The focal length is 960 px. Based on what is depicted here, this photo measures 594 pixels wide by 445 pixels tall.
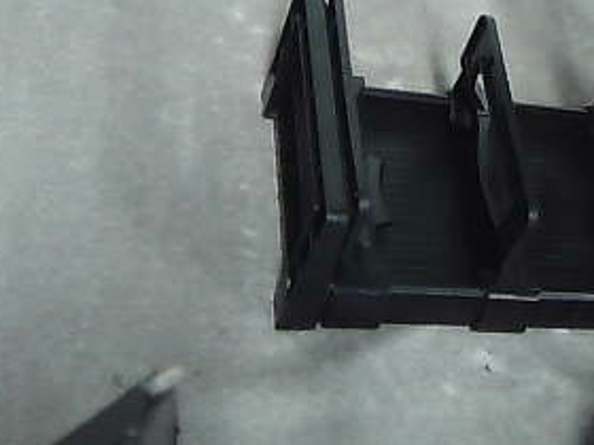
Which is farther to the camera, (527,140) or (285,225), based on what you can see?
(527,140)

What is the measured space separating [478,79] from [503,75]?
0.133 ft

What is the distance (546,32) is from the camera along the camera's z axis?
517 millimetres

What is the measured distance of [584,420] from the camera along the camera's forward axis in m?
0.390

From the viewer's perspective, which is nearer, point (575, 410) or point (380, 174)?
point (575, 410)

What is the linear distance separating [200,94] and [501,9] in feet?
0.608

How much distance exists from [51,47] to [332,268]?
175 mm

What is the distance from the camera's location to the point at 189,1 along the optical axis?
468mm

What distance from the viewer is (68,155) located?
0.404m

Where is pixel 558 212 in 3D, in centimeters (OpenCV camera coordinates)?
(11.9, -0.4, 43.1)

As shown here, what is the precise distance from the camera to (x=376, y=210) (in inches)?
15.89

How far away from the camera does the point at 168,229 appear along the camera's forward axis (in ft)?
1.297

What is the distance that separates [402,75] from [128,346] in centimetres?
19.7

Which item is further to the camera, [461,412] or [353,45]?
[353,45]

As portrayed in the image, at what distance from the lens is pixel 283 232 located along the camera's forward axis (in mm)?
404

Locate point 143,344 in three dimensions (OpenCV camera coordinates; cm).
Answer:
(-5.6, 4.5, 36.7)

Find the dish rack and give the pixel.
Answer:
(544, 206)

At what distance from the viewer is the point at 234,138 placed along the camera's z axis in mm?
428
